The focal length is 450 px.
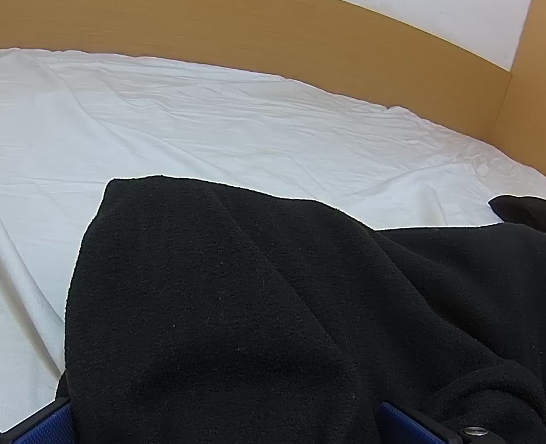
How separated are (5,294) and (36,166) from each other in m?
0.162

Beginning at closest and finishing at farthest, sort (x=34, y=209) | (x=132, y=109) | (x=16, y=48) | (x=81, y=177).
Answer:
(x=34, y=209)
(x=81, y=177)
(x=132, y=109)
(x=16, y=48)

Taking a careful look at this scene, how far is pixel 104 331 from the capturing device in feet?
0.424

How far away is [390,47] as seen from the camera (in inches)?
37.00

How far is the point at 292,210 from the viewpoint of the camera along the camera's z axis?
0.179 metres

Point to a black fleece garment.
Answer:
(253, 314)

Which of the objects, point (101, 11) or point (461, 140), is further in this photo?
point (461, 140)

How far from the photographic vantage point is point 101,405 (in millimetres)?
111

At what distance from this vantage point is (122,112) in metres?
0.495

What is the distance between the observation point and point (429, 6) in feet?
3.073

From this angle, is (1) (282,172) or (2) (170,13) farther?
(2) (170,13)

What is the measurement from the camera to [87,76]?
62.8 cm

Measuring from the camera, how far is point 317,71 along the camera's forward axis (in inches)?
36.56

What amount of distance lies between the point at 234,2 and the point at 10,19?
1.466 feet

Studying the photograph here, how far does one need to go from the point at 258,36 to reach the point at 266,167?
54.0 centimetres

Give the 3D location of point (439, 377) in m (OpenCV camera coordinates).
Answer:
(0.064, 0.056, 0.157)

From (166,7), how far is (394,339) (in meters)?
0.834

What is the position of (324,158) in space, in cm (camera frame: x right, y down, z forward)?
(5.9, -7.3, 51.6)
